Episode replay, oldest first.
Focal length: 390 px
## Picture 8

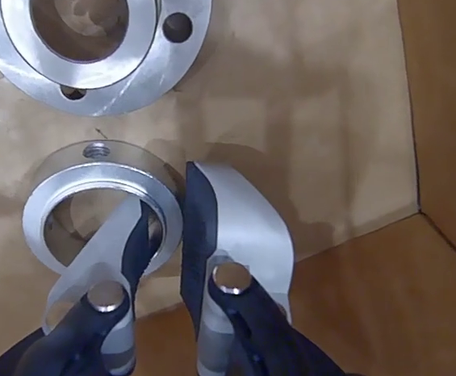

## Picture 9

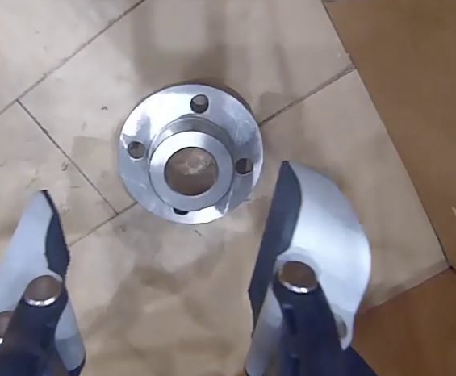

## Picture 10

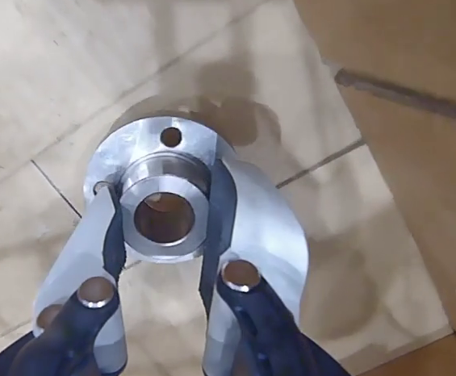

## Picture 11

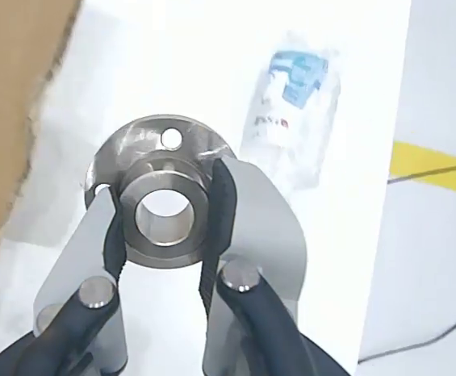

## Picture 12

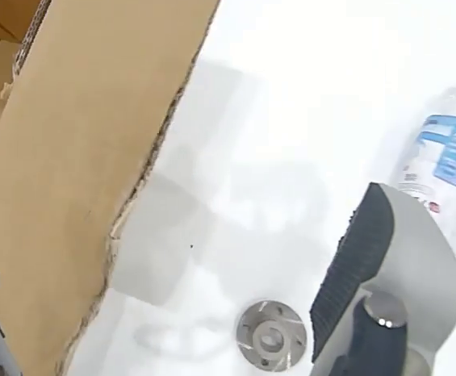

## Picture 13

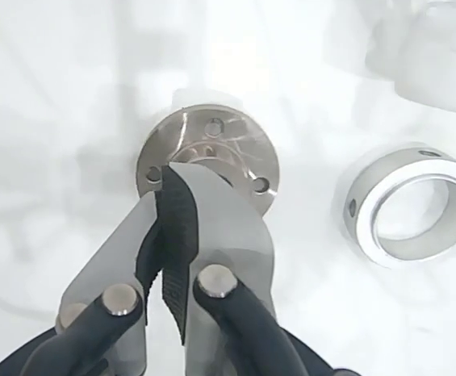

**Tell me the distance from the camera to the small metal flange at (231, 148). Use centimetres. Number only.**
15.5

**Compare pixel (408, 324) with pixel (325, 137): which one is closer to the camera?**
pixel (325, 137)

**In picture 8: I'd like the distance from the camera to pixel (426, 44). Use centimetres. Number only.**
10.1

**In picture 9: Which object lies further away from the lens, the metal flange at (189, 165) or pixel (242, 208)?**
pixel (242, 208)

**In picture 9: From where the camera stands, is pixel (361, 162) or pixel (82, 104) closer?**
pixel (82, 104)

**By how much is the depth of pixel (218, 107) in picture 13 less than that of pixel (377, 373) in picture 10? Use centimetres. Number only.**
5.2

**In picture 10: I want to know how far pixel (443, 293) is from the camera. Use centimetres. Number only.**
17.4

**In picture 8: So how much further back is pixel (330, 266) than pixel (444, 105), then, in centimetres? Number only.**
5.2

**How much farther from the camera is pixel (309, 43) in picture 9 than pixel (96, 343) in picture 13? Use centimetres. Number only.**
6.8

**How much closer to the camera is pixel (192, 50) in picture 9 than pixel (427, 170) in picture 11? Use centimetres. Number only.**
98.7

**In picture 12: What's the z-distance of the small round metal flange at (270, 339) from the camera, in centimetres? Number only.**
32.9

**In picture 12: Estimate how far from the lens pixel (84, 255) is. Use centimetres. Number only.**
16.7

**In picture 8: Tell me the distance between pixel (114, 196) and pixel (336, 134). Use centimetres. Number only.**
7.5

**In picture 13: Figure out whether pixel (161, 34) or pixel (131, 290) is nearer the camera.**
pixel (131, 290)

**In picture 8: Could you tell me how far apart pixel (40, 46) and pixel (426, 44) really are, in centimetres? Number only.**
9.3

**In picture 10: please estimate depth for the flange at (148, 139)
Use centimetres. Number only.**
13.2

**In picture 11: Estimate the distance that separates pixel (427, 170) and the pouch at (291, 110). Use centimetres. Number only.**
92.7

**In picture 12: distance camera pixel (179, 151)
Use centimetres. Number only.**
36.4

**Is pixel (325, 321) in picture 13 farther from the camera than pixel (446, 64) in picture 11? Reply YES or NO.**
NO

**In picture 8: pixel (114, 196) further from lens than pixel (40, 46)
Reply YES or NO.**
YES

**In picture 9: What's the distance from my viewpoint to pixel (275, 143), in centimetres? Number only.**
15.8

